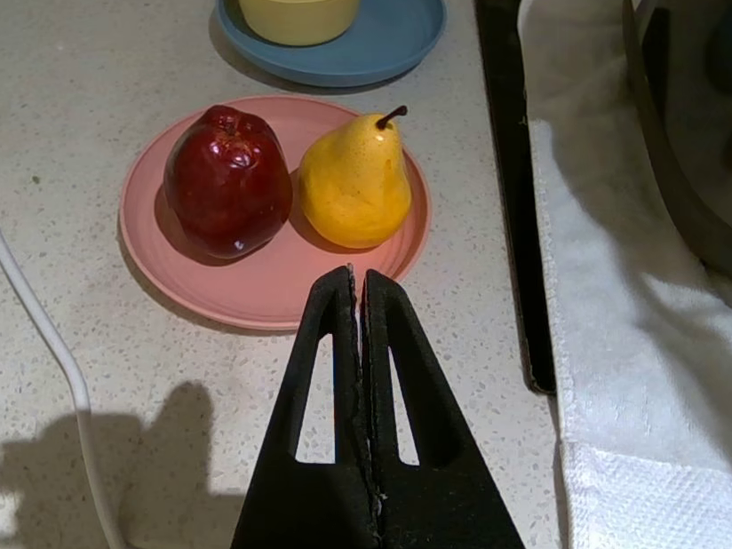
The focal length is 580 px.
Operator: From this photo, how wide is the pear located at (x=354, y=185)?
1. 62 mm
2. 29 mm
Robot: 1
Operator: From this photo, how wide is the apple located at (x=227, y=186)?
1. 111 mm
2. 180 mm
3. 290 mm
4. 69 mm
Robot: 4
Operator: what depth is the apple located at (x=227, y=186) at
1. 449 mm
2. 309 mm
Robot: 2
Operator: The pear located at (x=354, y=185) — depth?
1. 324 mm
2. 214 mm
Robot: 1
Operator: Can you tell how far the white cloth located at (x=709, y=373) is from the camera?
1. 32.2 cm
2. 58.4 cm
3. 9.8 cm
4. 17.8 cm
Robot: 1
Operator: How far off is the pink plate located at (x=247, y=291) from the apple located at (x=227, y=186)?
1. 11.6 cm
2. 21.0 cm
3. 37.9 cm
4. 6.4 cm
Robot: 4
